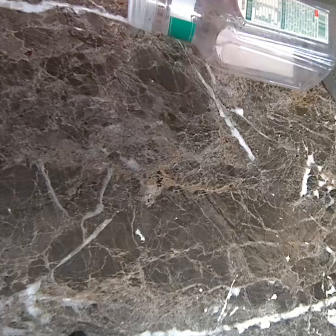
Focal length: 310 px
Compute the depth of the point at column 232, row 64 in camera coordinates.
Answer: About 247 mm
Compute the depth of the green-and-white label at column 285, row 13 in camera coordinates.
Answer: About 224 mm
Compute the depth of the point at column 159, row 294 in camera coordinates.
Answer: About 235 mm
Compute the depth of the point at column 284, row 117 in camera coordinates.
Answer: About 275 mm
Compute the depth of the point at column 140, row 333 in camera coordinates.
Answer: About 230 mm
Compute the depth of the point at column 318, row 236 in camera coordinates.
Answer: About 258 mm
